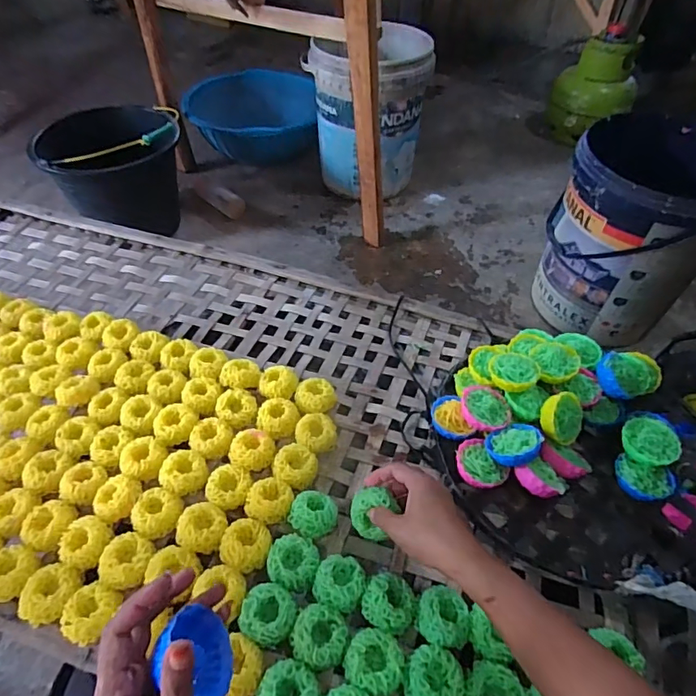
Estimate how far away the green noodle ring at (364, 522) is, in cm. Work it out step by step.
Edges: (375, 485), (375, 542)
Actual size ≈ 5.9 cm
Size in pixels = 542 - 485 = 57 px
Focal length ≈ 480 px
Distance from the camera = focal length × actual size / size in pixels = 480 × 5.9 / 57 = 49.7 cm
